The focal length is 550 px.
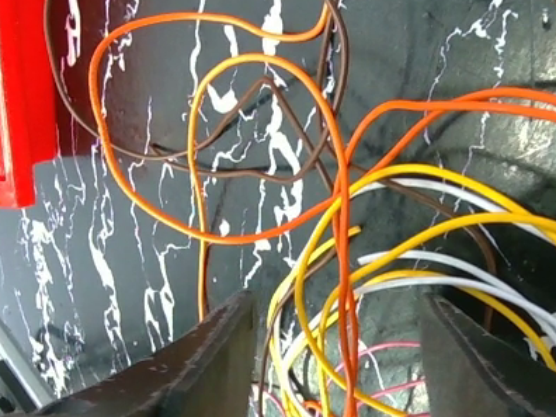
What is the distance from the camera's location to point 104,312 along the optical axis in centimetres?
32.0

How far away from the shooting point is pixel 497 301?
130mm

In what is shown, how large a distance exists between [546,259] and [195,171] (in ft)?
0.437

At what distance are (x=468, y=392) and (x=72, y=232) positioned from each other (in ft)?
0.921

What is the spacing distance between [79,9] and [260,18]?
117 millimetres

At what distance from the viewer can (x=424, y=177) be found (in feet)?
0.455

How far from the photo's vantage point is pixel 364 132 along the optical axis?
0.492ft

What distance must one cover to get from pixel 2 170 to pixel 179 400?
0.225 m

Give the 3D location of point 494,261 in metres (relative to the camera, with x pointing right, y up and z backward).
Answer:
(0.053, -0.013, -0.129)

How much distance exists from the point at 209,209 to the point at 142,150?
0.159 ft

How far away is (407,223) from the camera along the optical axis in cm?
14.6

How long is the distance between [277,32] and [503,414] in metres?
0.130

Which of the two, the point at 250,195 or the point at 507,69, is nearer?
the point at 507,69

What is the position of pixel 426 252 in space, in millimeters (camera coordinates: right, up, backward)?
(38, -11, -138)

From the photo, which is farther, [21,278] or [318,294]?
[21,278]

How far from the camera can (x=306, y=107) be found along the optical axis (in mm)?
164

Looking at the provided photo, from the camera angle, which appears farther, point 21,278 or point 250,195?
point 21,278

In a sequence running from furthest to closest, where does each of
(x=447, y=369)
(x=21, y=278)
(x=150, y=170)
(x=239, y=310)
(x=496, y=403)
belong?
(x=21, y=278) → (x=150, y=170) → (x=239, y=310) → (x=447, y=369) → (x=496, y=403)

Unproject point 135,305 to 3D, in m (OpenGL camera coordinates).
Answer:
(-0.072, -0.049, -0.287)

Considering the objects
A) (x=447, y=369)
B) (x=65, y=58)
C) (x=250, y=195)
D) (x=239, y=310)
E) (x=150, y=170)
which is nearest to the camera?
(x=447, y=369)

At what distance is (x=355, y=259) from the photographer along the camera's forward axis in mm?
164

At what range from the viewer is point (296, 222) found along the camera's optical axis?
0.176m

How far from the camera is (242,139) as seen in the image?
0.625ft
